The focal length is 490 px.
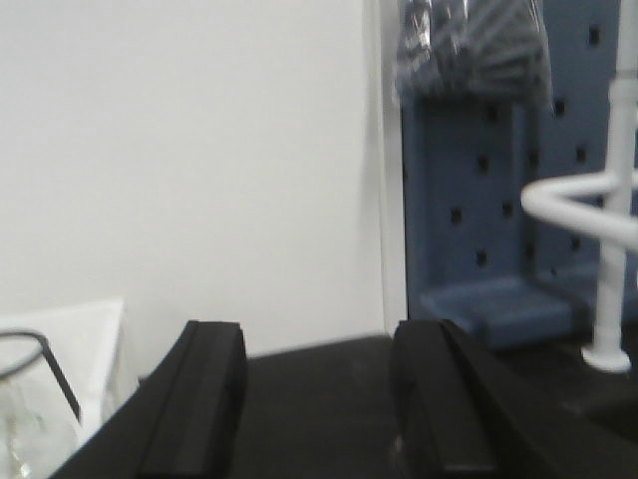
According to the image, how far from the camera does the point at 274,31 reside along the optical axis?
0.531m

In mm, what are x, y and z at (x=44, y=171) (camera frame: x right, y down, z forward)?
(-278, -54, 500)

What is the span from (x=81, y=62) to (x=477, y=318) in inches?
19.13

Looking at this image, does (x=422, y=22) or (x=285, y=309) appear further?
(x=285, y=309)

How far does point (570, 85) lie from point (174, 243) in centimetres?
50.0

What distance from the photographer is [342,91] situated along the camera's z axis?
56.2 centimetres

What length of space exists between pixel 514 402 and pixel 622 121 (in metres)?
0.472

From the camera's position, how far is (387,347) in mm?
596

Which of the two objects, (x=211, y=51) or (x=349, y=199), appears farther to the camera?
(x=349, y=199)

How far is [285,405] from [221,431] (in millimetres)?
431

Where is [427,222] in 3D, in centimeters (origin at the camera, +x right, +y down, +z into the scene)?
(12.7, -0.3, 58.6)

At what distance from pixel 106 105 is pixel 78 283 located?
190mm

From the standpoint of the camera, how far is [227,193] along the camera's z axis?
0.552 metres

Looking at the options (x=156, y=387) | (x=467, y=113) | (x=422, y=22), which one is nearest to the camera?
(x=156, y=387)

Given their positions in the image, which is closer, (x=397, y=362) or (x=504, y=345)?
(x=397, y=362)

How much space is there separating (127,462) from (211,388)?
0.063 feet

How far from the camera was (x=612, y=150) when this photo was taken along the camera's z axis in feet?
1.554

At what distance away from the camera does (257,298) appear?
58.5 cm

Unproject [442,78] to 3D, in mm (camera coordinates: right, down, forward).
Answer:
(118, -141, 477)

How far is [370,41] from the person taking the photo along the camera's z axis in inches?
21.92

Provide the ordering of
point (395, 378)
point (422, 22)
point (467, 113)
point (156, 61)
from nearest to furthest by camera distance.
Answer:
1. point (395, 378)
2. point (422, 22)
3. point (156, 61)
4. point (467, 113)

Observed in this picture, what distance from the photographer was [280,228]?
576 mm

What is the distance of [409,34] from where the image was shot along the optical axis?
1.577 ft
